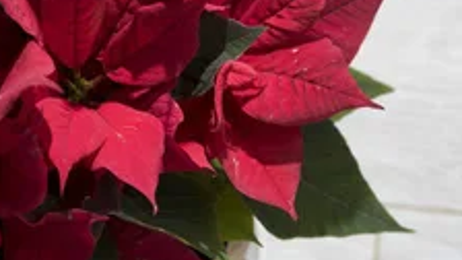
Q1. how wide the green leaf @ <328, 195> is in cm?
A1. Around 6 centimetres.

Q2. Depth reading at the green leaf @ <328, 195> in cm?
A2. Around 97 centimetres.

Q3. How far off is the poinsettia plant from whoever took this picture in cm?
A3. Around 81 centimetres.

